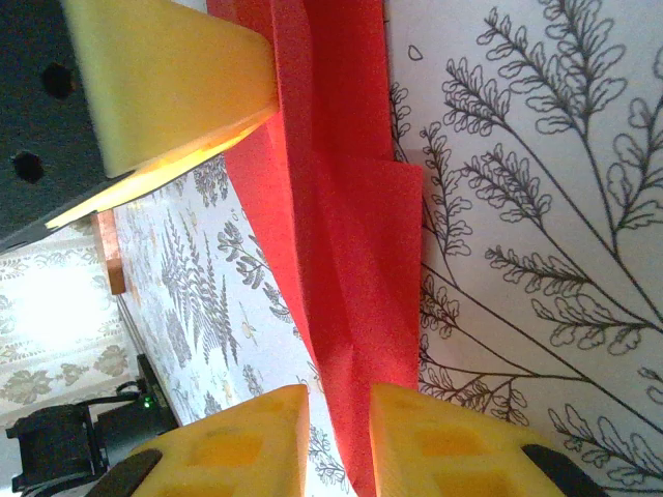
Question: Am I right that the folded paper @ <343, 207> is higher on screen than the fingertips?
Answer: yes

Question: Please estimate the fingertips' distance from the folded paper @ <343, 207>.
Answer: ~4.6 centimeters

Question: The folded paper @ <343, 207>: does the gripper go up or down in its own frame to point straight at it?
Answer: up

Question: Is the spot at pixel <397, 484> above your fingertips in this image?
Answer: no

